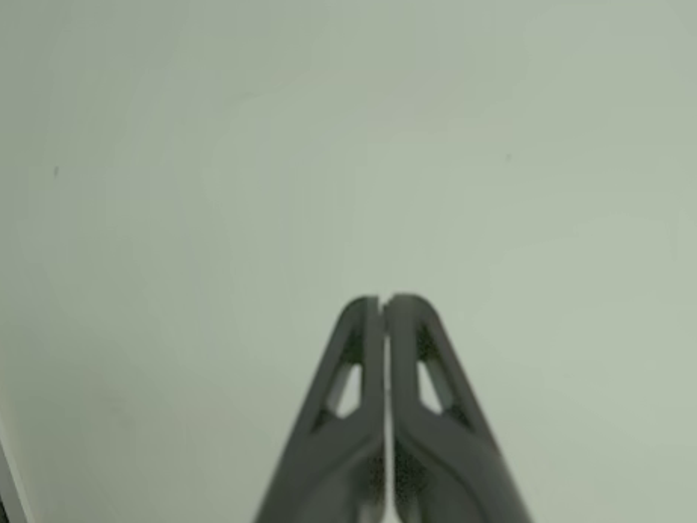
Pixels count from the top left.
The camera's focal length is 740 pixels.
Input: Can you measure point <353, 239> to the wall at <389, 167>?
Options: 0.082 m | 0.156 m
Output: 0.082 m
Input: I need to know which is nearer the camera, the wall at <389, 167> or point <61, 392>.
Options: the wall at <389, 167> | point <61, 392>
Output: the wall at <389, 167>
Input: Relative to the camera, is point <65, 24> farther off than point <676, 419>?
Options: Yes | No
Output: No
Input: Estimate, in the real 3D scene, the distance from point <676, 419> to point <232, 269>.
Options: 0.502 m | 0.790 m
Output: 0.502 m
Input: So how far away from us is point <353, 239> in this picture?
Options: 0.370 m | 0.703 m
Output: 0.703 m
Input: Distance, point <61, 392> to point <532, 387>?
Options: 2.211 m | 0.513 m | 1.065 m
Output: 0.513 m
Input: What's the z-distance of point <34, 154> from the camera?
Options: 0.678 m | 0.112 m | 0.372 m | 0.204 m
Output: 0.678 m
